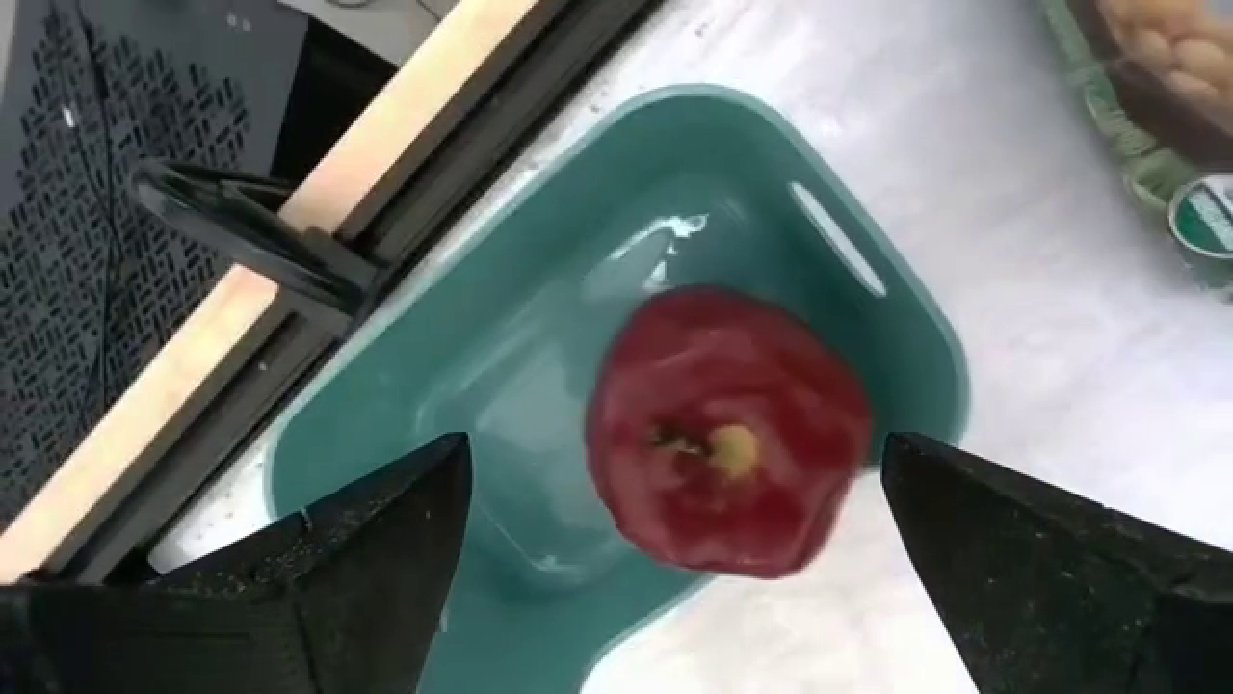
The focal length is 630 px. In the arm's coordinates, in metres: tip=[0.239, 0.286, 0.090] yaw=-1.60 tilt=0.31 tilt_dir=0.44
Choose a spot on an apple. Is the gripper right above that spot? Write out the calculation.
Apple: at (729, 421)
Where the gripper would land: (681, 456)
Gap right in the picture ≈ 0.009 m
Gap up in the picture ≈ 0.006 m
Picture right, in the arm's axes = (cos(yaw), sin(yaw)) = (cos(-1.60), sin(-1.60)) = (-0.029, -1.000)
Picture up, in the arm's axes = (-sin(yaw), cos(yaw)) = (1.000, -0.029)
Move = gap right × picture right + gap up × picture up = 0.009 × (-0.029, -1.000) + 0.006 × (1.000, -0.029) = (0.006, -0.009) m
New position = tip + move = (0.239, 0.286) + (0.006, -0.009) = (0.245, 0.277) m
Length of the move = √(0.006² + (-0.009)²) = 0.011 m
Lined up (within 0.02 m)? 0.011 < 0.02, so yes
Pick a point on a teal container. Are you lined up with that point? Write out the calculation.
Teal container: at (690, 195)
Where the gripper would land: (681, 456)
Gap right in the picture ≈ -0.002 m
Gap up in the picture ≈ 0.058 m
Picture right, in the arm's axes = (cos(yaw), sin(yaw)) = (cos(-1.60), sin(-1.60)) = (-0.029, -1.000)
Picture up, in the arm's axes = (-sin(yaw), cos(yaw)) = (1.000, -0.029)
Move = gap right × picture right + gap up × picture up = -0.002 × (-0.029, -1.000) + 0.058 × (1.000, -0.029) = (0.058, 0.000) m
New position = tip + move = (0.239, 0.286) + (0.058, 0.000) = (0.297, 0.286) m
Length of the move = √(0.058² + 0.000²) = 0.058 m
Lined up (within 0.02 m)? 0.058 ≥ 0.02, so no
